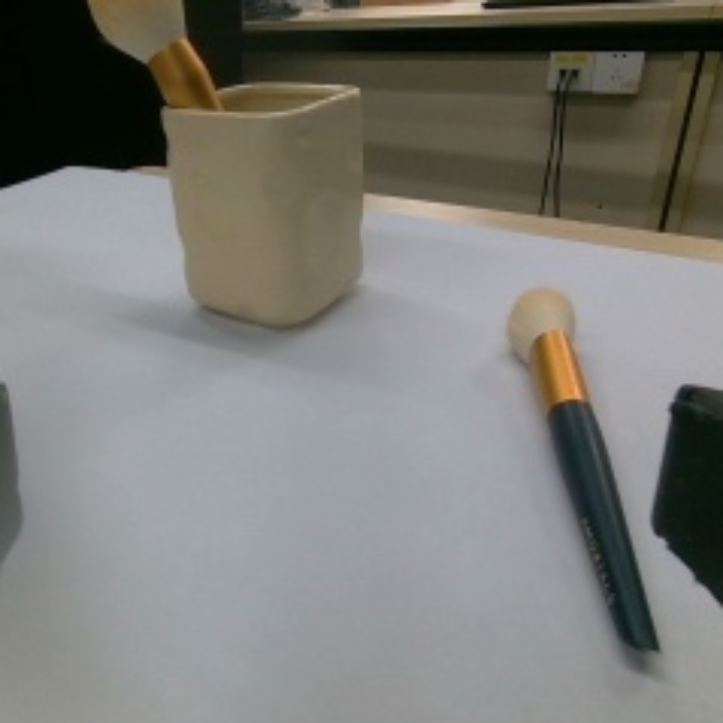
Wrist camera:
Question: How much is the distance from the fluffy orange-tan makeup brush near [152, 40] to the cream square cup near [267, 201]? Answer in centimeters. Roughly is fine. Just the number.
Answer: 9

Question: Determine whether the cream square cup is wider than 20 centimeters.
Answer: no

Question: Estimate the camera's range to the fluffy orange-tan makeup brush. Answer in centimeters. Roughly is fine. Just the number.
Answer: 30

